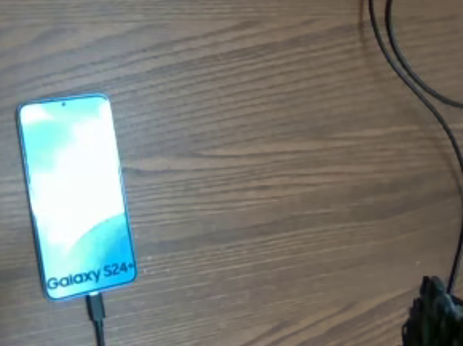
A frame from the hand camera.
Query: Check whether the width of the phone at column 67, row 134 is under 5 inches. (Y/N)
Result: Y
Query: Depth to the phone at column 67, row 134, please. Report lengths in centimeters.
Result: 42.3 centimeters
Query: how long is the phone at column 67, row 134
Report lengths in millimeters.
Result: 157 millimeters
